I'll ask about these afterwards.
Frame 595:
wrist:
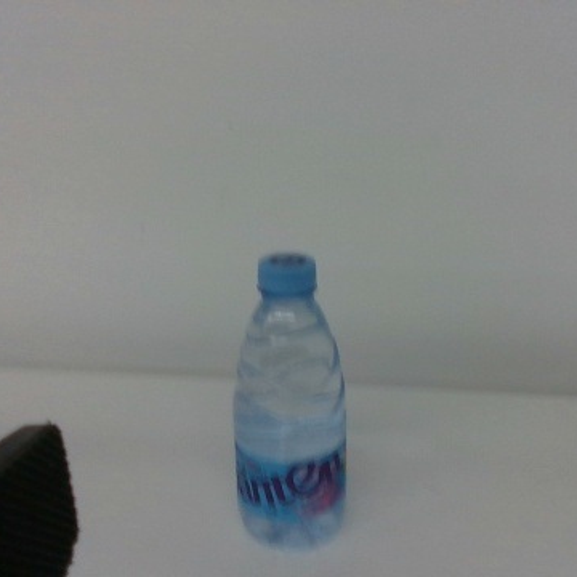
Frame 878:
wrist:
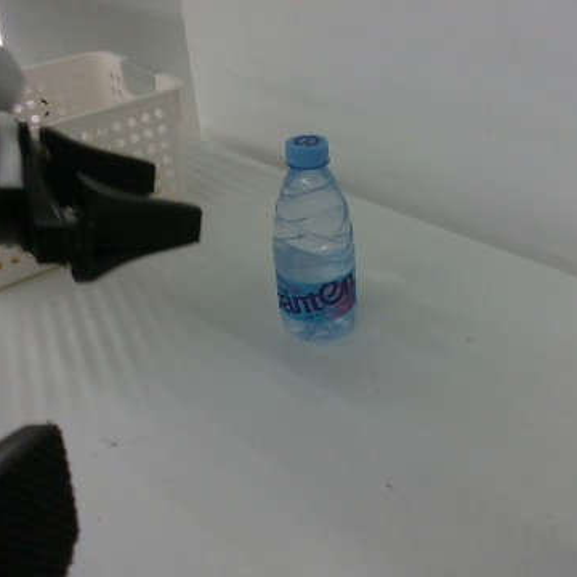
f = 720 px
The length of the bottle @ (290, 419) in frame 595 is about 16.6 centimetres.
